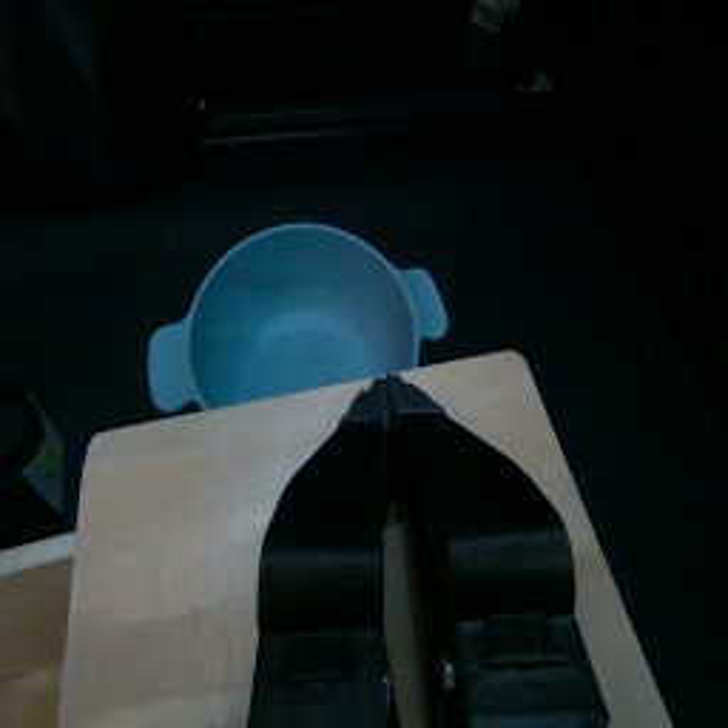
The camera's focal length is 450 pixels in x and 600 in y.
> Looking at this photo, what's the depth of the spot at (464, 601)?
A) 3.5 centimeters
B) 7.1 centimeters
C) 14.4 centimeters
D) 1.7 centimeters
B) 7.1 centimeters
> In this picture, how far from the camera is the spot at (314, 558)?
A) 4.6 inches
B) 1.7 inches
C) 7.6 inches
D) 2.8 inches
D) 2.8 inches
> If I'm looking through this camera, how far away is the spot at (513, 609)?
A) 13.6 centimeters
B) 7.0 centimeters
B) 7.0 centimeters
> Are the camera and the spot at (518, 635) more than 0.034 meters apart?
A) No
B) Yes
B) Yes
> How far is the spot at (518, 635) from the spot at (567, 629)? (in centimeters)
0.8 centimeters
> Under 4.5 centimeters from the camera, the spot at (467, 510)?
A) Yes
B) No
B) No
